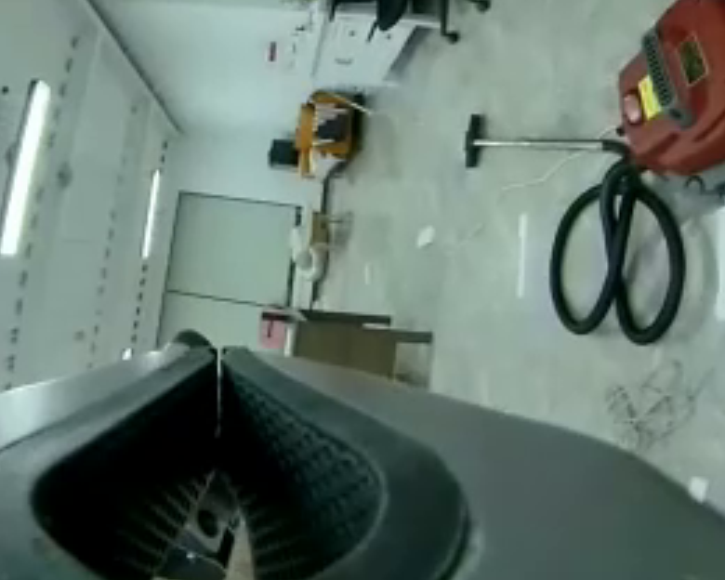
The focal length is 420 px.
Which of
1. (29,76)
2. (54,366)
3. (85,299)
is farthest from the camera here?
(85,299)

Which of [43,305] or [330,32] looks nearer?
[330,32]

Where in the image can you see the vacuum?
(712, 96)

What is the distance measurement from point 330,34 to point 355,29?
7.32 inches

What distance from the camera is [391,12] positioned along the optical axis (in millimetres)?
1980

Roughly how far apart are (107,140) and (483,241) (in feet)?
13.149

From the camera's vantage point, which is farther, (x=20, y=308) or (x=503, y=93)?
(x=20, y=308)

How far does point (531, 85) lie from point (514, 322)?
900mm

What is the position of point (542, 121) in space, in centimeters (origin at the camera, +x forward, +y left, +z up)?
(153.4, -69.8, 57.6)

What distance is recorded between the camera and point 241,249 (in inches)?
207.55

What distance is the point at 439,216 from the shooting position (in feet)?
8.268

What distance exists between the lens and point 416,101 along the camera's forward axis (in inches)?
113.97

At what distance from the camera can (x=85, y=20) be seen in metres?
2.584

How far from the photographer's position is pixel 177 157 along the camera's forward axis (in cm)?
505.1

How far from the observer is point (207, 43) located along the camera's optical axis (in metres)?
3.374

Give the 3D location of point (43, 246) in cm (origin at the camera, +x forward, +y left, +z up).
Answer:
(280.1, 253.3, 20.4)

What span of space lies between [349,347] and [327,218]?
3214 mm

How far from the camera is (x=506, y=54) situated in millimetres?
1726
